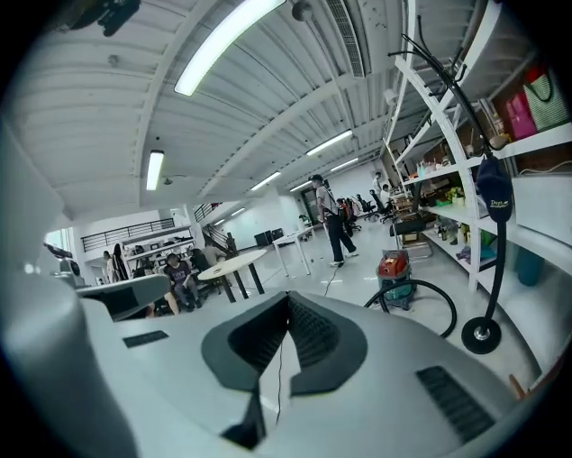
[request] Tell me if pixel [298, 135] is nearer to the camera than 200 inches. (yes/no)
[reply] Yes
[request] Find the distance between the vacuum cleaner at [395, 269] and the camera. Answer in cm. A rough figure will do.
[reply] 93 centimeters
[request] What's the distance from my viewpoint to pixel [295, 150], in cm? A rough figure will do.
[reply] 359 centimeters
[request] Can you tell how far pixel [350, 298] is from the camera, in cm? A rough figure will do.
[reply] 136 centimeters
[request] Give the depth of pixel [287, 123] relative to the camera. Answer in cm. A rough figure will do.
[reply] 208 centimeters
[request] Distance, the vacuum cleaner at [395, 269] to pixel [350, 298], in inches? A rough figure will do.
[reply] 26 inches
